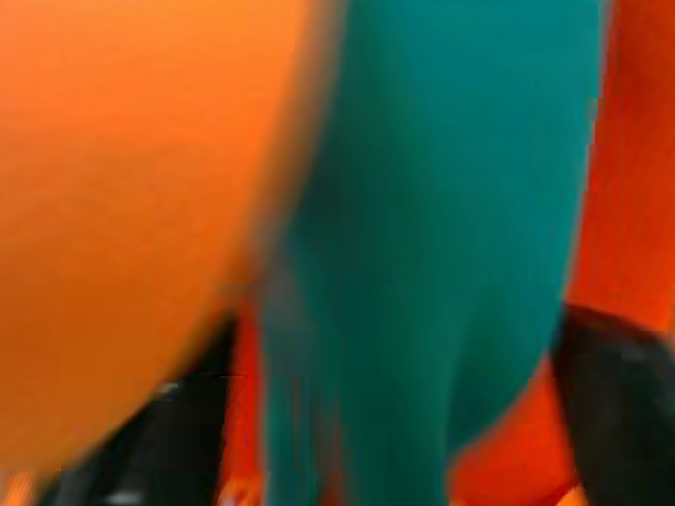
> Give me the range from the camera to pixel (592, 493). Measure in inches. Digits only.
3.3
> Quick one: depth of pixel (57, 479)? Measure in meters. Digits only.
0.061
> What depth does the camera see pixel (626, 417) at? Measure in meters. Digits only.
0.076
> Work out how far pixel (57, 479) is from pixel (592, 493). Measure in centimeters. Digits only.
7.2
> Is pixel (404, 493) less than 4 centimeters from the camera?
no
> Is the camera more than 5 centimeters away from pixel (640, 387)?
yes
